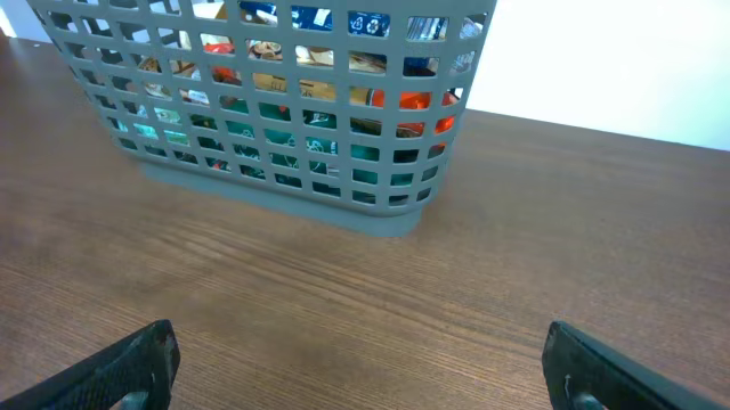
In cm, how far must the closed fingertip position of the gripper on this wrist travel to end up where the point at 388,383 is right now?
17.1

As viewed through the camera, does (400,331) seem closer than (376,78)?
No

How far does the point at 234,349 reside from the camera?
25.9cm

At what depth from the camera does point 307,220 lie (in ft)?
1.204

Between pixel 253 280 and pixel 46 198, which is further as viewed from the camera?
pixel 46 198

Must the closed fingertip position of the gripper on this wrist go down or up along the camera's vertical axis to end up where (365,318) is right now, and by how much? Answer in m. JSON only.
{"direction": "down", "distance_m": 0.052}

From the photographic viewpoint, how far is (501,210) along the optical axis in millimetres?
389

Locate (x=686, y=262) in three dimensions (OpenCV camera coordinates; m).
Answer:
(0.298, 0.053, 0.337)

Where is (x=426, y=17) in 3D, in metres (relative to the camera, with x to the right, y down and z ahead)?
(0.038, -0.110, 0.216)

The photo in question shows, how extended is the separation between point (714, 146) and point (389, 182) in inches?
20.52

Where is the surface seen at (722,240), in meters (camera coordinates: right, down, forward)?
(0.356, 0.036, 0.362)

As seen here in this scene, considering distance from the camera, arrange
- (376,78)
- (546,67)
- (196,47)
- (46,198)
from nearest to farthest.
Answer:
(376,78) < (196,47) < (46,198) < (546,67)

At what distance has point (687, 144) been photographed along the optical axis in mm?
521

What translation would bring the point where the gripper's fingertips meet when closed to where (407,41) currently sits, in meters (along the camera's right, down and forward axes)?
(0.027, -0.129, 0.119)

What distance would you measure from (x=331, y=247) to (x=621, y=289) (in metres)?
0.250

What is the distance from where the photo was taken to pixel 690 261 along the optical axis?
0.338 metres

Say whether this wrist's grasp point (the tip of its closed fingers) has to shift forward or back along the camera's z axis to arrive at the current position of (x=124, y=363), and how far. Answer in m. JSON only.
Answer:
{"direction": "back", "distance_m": 0.021}

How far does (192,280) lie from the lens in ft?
1.001

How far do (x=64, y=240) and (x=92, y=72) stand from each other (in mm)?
155

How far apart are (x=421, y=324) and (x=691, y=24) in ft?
1.633

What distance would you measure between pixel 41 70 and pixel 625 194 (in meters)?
0.957

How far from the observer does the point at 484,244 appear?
348mm

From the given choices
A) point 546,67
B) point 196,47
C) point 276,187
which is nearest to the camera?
point 196,47

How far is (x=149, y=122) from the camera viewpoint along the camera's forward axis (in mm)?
340

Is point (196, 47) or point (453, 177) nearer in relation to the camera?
point (196, 47)

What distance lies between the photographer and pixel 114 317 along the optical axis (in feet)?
0.904

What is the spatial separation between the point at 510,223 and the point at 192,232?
1.022ft
